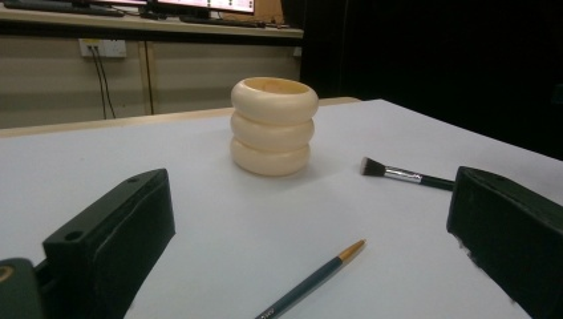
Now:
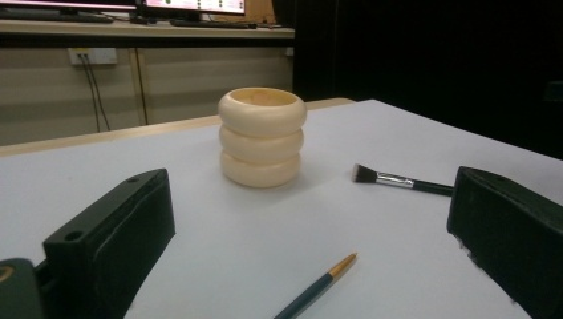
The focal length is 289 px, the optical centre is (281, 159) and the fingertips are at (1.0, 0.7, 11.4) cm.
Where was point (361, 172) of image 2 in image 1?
[370, 165]
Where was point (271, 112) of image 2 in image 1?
[283, 99]
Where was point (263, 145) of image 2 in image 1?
[274, 133]
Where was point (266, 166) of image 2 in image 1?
[276, 154]
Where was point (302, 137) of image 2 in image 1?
[312, 128]
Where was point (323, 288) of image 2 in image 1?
[333, 270]
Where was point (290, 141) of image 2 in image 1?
[300, 130]
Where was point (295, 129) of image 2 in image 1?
[306, 119]
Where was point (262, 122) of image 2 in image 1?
[274, 109]
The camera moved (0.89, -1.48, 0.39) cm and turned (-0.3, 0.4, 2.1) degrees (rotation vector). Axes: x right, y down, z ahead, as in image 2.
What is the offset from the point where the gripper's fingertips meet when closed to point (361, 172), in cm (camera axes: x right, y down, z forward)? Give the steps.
In image 1: (370, 165)
Lens distortion: small
Without the rotation = (370, 165) rotated by (0.3, -0.4, -2.1) degrees = (368, 160)
Disparity in y = 160 - 172 = -12 px
Pixels from centre = 160 - 159 = 1 px
Depth = (focal length · move down - pixels from centre · move ahead) / disparity = (289 · (-1.48) - 1 · 0.39) / (-12) = (-427.72 - 0.39) / (-12) = -428.11 / (-12) = 35.7 cm
Right of the camera = (x - centre x) · depth / focal length = (361 - 281) · 35.7 / 289 = 9.9 cm
Down from the camera = (y - centre y) · depth / focal length = (172 - 159) · 35.7 / 289 = 1.6 cm
Offset = (right, down, depth) - fingertips = (9.9, 1.6, 35.7) - (1.0, 0.7, 11.4) = (8.9, 0.9, 24.3) cm
Is that point where the fingertips would close? no
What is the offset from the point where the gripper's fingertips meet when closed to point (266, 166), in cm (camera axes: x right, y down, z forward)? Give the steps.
In image 1: (276, 154)
Lens distortion: small
Without the rotation = (276, 154) rotated by (0.3, -0.4, -2.1) degrees = (274, 153)
Disparity in y = 153 - 166 = -13 px
Pixels from centre = 153 - 159 = -6 px
Depth = (focal length · move down - pixels from centre · move ahead) / disparity = (289 · (-1.48) - (-6) · 0.39) / (-13) = (-427.72 - (-2.34)) / (-13) = -425.38 / (-13) = 32.7 cm
Right of the camera = (x - centre x) · depth / focal length = (266 - 281) · 32.7 / 289 = -1.7 cm
Down from the camera = (y - centre y) · depth / focal length = (166 - 159) · 32.7 / 289 = 0.8 cm
Offset = (right, down, depth) - fingertips = (-1.7, 0.8, 32.7) - (1.0, 0.7, 11.4) = (-2.7, 0.1, 21.3) cm
Is that point where the fingertips would close? no
